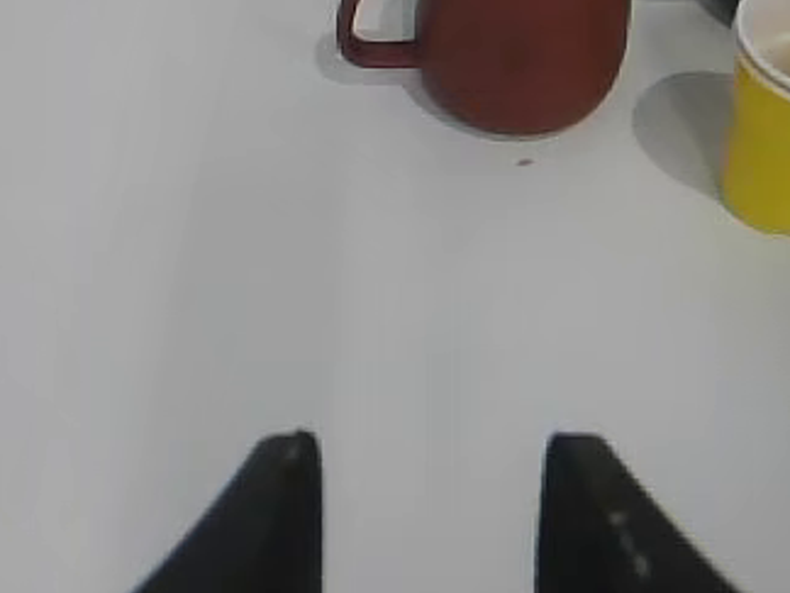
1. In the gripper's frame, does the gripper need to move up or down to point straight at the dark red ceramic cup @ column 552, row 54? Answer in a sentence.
In gripper coordinates, pointing straight at the dark red ceramic cup @ column 552, row 54 requires the gripper to move down.
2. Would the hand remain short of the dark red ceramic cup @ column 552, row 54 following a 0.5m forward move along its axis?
No.
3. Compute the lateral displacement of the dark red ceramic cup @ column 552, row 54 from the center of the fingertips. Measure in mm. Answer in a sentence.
Measured sideways from the fingers, the position of the dark red ceramic cup @ column 552, row 54 is 52mm to the right.
